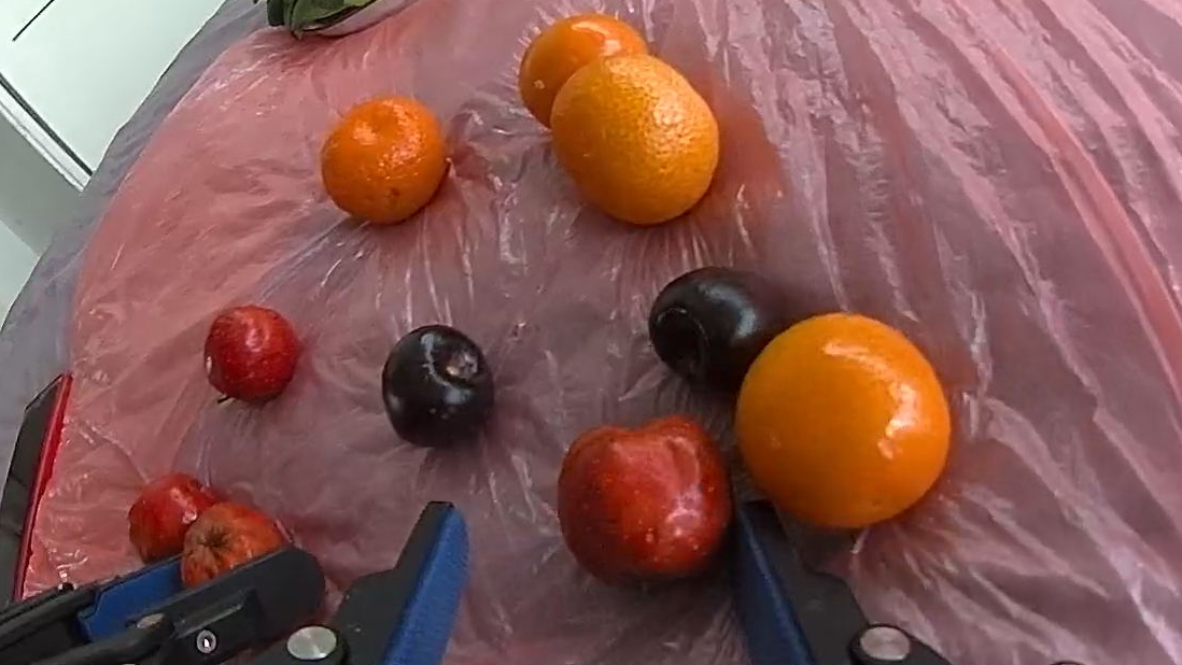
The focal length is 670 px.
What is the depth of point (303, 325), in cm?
20.3
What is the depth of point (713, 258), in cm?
14.8
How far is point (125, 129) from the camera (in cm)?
51.6
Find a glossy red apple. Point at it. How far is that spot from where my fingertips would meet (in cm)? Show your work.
Where the fingertips would meet: pixel (602, 527), depth ~ 12.9 cm
Glossy red apple: pixel (646, 500), depth ~ 10.4 cm
Forward = object depth - fingertip depth = 10.4 - 12.9 = -2.5 cm
Right of the fingertips ~ 0.7 cm
Down from the fingertips ~ -1.2 cm
Total distance = sqrt(forward**2 + right**2 + down**2) = sqrt((-2.5)**2 + 0.7**2 + (-1.2)**2) = 2.9 cm
